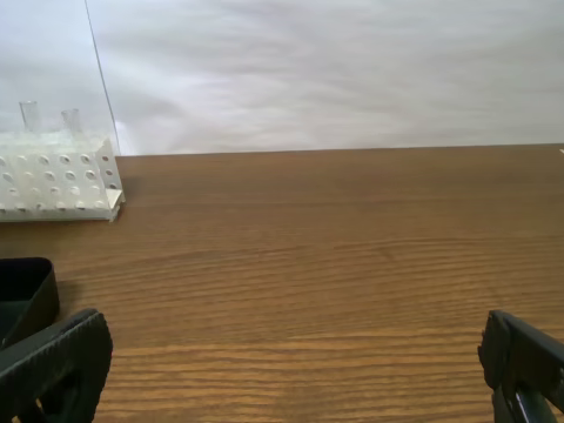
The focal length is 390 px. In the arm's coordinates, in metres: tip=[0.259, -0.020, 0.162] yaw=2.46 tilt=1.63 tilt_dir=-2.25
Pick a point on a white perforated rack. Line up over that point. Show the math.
White perforated rack: at (32, 176)
Where the gripper would land: below the picture
Offset right in the picture: about -0.309 m
Offset up in the picture: about 0.294 m
Picture right, in the arm's axes = (cos(yaw), sin(yaw)) = (cos(2.46), sin(2.46)) = (-0.777, 0.630)
Picture up, in the arm's axes = (-sin(yaw), cos(yaw)) = (-0.630, -0.777)
Move = offset right * picture right + offset up * picture up = -0.309 * (-0.777, 0.630) + 0.294 * (-0.630, -0.777) = (0.055, -0.423) m
Target = tip + move = (0.259, -0.020) + (0.055, -0.423) = (0.314, -0.443) m
Distance to move = sqrt(0.055^2 + (-0.423)^2) = 0.427 m
Lined up before the move (within 0.02 m)? 0.427 >= 0.02, so no
